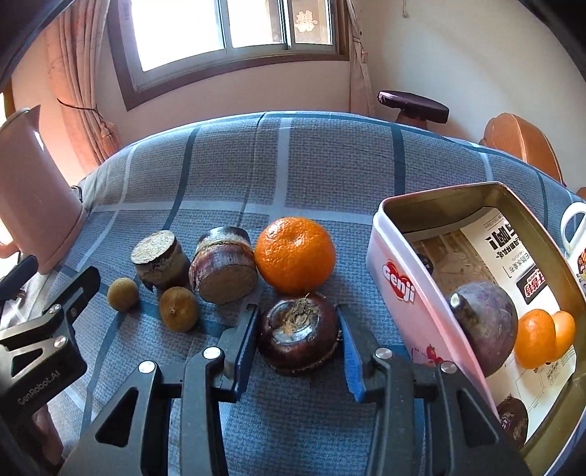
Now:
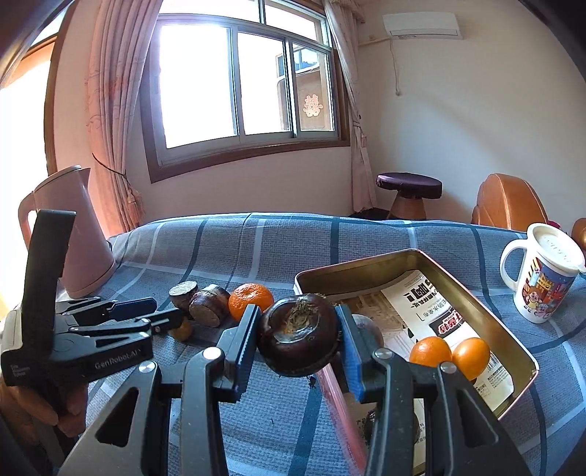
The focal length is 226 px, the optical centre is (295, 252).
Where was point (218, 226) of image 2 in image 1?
[217, 133]
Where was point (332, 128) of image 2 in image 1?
[329, 42]
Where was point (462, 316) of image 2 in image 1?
[545, 277]
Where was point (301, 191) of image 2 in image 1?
[297, 104]
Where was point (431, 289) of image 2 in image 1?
[513, 237]
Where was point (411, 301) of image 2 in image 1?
[495, 249]
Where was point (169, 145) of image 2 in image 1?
[145, 68]
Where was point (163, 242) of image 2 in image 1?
[138, 169]
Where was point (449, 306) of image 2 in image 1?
[532, 262]
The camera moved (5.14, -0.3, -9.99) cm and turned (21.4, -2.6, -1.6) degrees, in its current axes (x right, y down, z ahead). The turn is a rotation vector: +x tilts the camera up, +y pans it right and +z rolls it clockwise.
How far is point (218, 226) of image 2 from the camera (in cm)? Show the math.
Same point in image 1: (217, 133)
Lens distortion: too large to triangulate
Depth by eye: about 33.3 cm
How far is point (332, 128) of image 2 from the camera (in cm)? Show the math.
Same point in image 1: (329, 42)
Lens distortion: too large to triangulate
Depth by eye: about 191.9 cm
